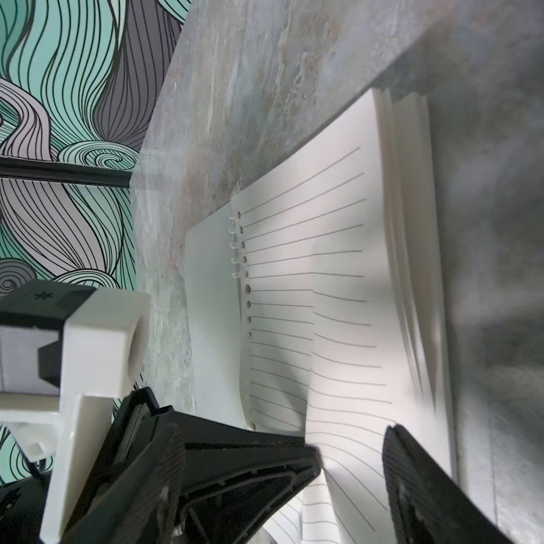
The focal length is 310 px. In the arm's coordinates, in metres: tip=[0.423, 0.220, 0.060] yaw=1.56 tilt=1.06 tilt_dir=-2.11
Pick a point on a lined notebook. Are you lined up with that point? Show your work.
Lined notebook: pixel (334, 221)
Spot straight below the gripper: (390, 402)
Offset right in the image ≈ -0.029 m
Offset up in the image ≈ 0.071 m
Image right, in the arm's axes = (cos(yaw), sin(yaw)) = (cos(1.56), sin(1.56)) = (0.011, 1.000)
Image up, in the arm's axes = (-sin(yaw), cos(yaw)) = (-1.000, 0.011)
Move = offset right × image right + offset up × image up = -0.029 × (0.011, 1.000) + 0.071 × (-1.000, 0.011) = (-0.071, -0.028) m
New position = tip + move = (0.423, 0.220) + (-0.071, -0.028) = (0.352, 0.192) m
Distance to move = √((-0.071)² + (-0.028)²) = 0.076 m
Lined up (within 0.02 m)? 0.076 ≥ 0.02, so no
